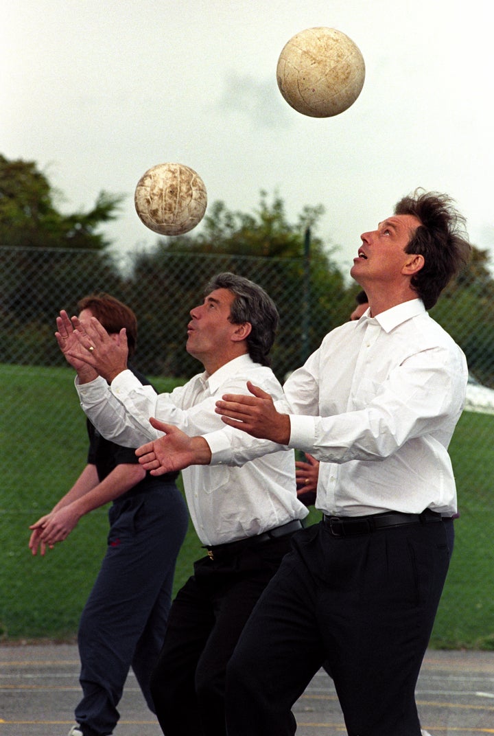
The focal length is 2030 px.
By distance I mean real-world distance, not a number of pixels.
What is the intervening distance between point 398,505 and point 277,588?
63cm

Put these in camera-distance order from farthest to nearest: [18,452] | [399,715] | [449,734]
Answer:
[18,452]
[449,734]
[399,715]

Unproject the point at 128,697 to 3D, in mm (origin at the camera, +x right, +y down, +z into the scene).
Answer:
(-682, 1900, 11719)

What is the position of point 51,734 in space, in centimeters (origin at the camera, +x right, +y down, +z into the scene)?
(-98, 183, 1018)

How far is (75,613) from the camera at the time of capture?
15.0 m

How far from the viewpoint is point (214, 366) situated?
867 cm

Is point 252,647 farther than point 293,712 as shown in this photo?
No

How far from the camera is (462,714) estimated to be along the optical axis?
11.1m

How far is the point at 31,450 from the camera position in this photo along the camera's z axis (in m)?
17.9

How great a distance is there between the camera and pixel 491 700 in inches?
460

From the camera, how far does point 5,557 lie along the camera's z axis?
1686cm

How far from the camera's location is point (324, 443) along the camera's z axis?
20.2 feet

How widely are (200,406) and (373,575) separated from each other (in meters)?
1.60

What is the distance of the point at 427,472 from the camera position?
22.0 ft

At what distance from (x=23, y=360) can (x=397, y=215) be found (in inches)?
398

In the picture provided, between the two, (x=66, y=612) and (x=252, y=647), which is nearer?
(x=252, y=647)

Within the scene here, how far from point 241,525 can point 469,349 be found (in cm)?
882

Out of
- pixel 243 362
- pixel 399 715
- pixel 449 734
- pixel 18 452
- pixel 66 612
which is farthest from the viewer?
pixel 18 452

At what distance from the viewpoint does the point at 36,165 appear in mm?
53844

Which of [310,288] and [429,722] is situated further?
[310,288]

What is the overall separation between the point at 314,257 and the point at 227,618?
8.43 metres

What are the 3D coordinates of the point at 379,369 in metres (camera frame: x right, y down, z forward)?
(0.45, 0.00, 6.88)

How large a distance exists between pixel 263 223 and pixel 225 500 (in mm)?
16931
